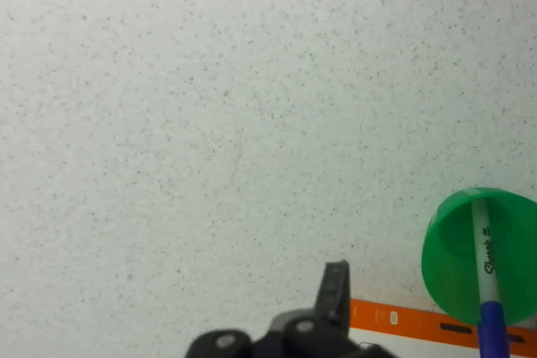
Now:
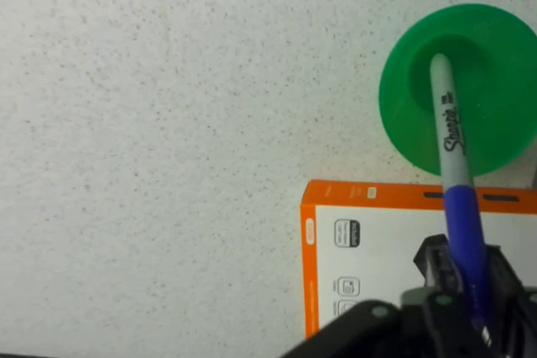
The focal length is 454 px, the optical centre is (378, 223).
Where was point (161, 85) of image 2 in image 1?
[221, 199]
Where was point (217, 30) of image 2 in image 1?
[281, 163]
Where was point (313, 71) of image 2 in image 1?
[357, 205]
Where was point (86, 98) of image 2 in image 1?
[151, 201]
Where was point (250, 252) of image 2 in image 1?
hidden
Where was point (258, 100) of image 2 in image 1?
[304, 222]
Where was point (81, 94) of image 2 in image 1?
[148, 197]
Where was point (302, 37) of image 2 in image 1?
[353, 178]
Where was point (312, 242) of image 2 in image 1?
out of view
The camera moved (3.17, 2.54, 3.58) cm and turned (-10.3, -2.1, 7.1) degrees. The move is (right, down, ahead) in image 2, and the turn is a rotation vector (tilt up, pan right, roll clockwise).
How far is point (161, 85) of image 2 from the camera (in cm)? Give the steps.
Match in image 1: (221, 199)
Lens distortion: small
Without the rotation = (221, 199) rotated by (10.3, 2.1, -7.1) degrees = (229, 136)
Shift in x = 229 - 161 = 68 px
Pixels from centre = 229 - 378 = -149 px
Depth = (focal length * move right - pixels from centre * move ahead) / shift = (454 * 3.17 - (-149) * 3.58) / 68 = (1439.18 - (-533.42)) / 68 = 1972.6 / 68 = 29.0 cm
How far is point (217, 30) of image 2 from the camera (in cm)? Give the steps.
Match in image 1: (281, 163)
Lens distortion: small
Without the rotation = (281, 163) rotated by (10.3, 2.1, -7.1) degrees = (283, 90)
Shift in x = 283 - 217 = 66 px
Pixels from centre = 283 - 378 = -95 px
Depth = (focal length * move right - pixels from centre * move ahead) / shift = (454 * 3.17 - (-95) * 3.58) / 66 = (1439.18 - (-340.1)) / 66 = 1779.28 / 66 = 27.0 cm
